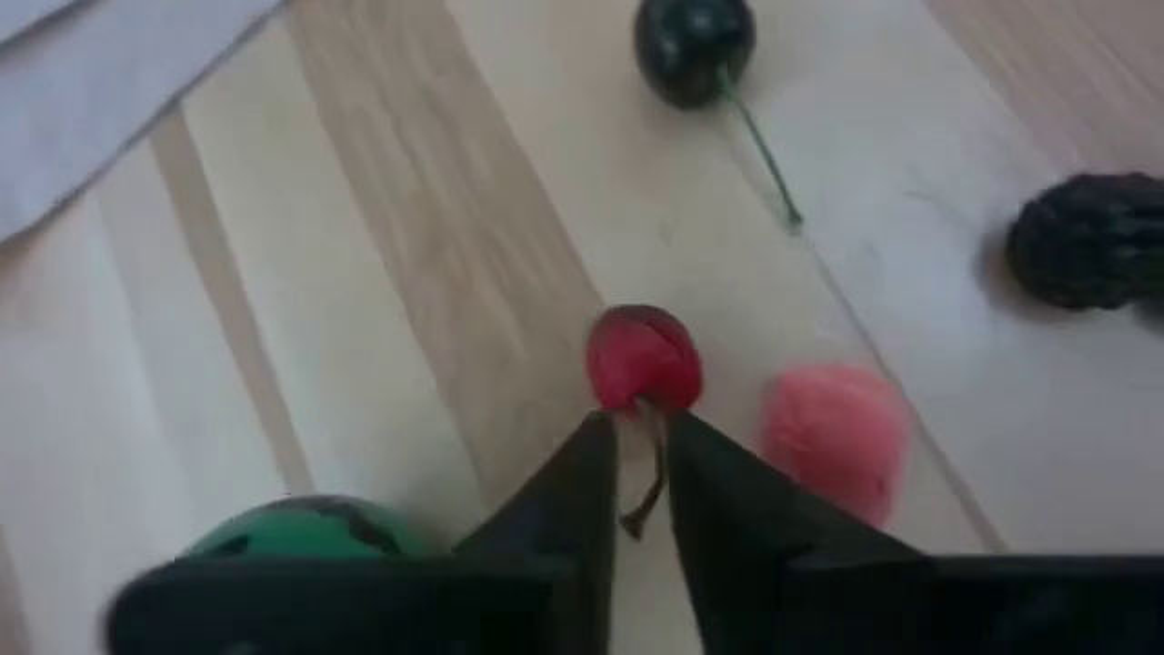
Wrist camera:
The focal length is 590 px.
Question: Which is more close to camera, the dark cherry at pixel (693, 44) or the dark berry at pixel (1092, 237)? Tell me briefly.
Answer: The dark berry is the nearer one.

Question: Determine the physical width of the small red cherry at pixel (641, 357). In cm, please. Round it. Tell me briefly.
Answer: Probably around 2 centimeters.

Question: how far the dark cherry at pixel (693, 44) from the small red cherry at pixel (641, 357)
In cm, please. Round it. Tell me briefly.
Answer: It's about 6 centimeters.

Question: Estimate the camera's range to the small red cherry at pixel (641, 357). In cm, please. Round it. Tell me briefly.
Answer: The depth is 11 centimeters.

